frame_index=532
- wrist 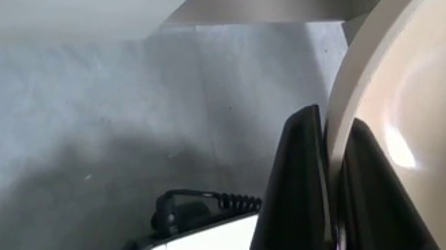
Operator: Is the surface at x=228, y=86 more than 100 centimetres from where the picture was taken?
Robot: no
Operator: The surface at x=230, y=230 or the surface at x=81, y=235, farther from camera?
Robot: the surface at x=81, y=235
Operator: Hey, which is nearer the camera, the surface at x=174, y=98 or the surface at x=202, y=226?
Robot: the surface at x=202, y=226
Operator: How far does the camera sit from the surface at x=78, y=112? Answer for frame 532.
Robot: about 72.6 centimetres
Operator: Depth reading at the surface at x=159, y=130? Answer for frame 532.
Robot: about 78.1 centimetres
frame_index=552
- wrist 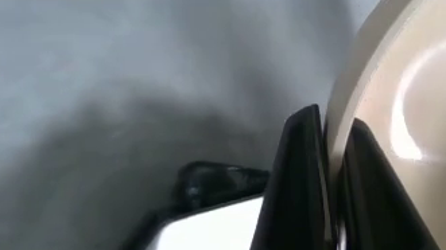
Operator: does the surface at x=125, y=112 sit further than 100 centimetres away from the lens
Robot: no
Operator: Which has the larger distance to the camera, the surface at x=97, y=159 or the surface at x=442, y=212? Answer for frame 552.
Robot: the surface at x=97, y=159
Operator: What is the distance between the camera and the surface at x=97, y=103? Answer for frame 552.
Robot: about 69.2 centimetres
